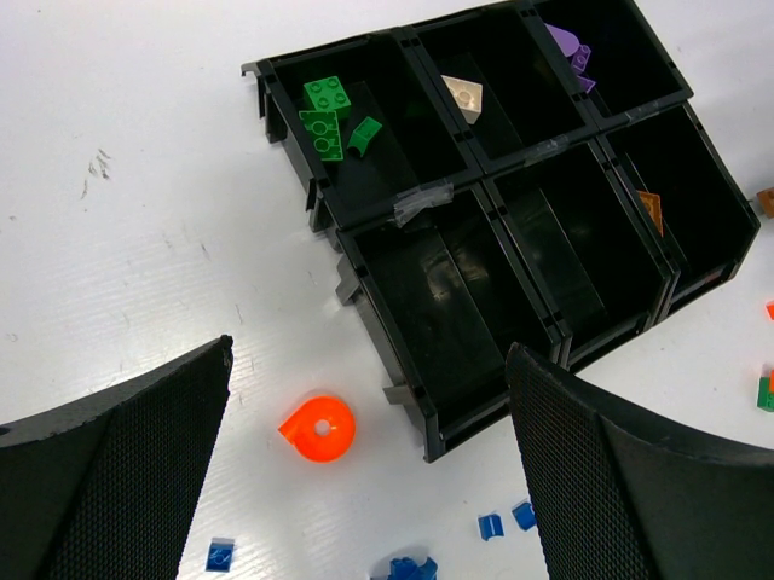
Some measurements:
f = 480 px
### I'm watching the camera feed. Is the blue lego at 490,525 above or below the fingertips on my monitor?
In the picture, the blue lego at 490,525 is below the fingertips.

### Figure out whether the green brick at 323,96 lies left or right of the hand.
To grasp the green brick at 323,96, the jaws have to slide left.

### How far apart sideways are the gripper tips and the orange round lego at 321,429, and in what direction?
Laterally, the orange round lego at 321,429 lies away from the gripper tips by 4.3 centimeters to the left.

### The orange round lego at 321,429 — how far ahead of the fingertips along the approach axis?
The forward distance from the fingertips along the gripper's axis to the orange round lego at 321,429 is 6.6 centimeters.

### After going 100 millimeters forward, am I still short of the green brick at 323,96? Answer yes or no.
Yes

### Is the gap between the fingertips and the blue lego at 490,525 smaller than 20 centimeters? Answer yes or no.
No

